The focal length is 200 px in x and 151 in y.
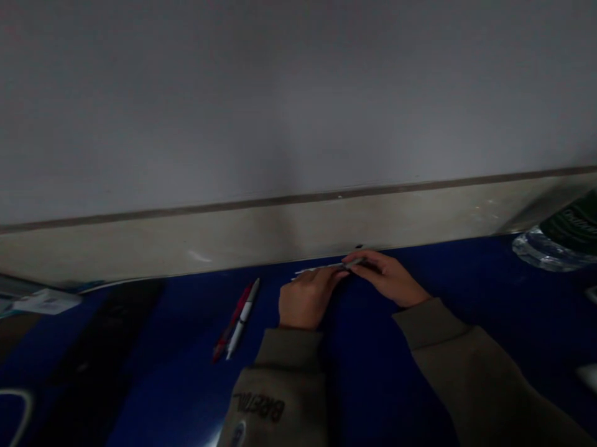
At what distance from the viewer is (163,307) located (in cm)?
39.0

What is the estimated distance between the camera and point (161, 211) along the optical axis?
0.955 feet

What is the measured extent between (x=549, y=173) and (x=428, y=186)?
0.193 metres

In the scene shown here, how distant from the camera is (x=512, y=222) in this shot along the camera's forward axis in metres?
0.344

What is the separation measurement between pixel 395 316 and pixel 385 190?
0.239 metres

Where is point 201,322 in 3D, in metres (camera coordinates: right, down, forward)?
(-0.164, 0.227, 0.376)

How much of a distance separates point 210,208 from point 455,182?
0.340 m

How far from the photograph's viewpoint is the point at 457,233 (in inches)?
14.27

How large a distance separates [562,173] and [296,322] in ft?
1.591

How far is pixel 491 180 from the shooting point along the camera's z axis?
258mm

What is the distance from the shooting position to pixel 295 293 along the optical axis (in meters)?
0.279

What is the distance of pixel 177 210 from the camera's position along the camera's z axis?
11.34 inches

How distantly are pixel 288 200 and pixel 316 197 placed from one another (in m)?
0.038

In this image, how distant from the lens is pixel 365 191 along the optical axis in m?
0.265

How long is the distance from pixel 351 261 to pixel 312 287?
0.096 m

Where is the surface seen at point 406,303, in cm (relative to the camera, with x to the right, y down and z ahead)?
(15.2, 15.0, 26.4)

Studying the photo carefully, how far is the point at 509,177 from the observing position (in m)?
0.255

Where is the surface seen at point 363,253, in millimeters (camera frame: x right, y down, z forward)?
(107, 65, 318)
